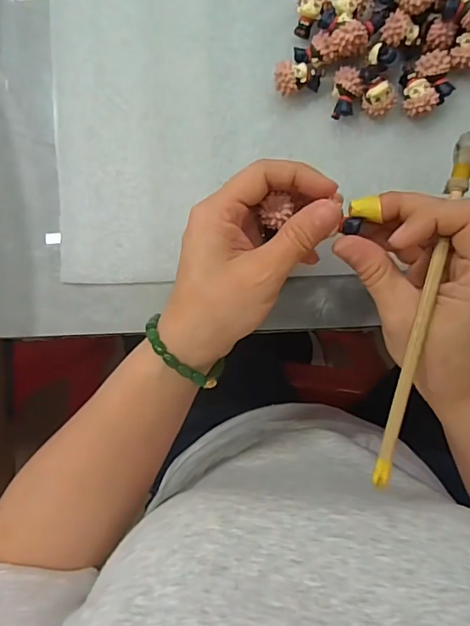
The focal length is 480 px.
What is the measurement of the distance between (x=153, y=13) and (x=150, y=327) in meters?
0.222

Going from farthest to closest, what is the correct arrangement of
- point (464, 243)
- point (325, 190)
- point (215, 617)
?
point (325, 190) > point (464, 243) > point (215, 617)

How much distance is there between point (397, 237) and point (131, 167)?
0.617 ft

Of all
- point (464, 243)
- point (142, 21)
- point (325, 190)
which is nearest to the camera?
point (464, 243)

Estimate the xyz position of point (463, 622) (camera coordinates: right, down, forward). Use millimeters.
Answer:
(97, 131, 201)

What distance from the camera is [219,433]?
465 millimetres

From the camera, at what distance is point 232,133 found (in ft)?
1.045

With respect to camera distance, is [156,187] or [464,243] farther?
[156,187]

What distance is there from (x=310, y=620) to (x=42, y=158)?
1.043 feet

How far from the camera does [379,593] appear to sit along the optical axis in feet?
0.705

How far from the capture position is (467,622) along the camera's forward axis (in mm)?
201

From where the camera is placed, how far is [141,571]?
22.4 cm

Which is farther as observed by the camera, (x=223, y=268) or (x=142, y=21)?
(x=142, y=21)

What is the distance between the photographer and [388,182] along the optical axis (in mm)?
311

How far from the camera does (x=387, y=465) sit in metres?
0.240

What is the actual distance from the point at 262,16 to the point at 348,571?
0.333 metres

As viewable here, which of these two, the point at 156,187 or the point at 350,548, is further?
the point at 156,187

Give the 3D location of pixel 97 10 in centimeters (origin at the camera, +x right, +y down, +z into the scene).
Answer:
(-9.4, -20.6, 32.5)

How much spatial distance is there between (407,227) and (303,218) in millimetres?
50

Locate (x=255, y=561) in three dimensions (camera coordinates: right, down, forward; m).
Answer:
(0.010, 0.116, 0.224)

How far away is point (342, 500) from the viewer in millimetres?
267

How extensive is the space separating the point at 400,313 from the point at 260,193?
9.5 centimetres

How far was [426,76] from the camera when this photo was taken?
0.294 metres
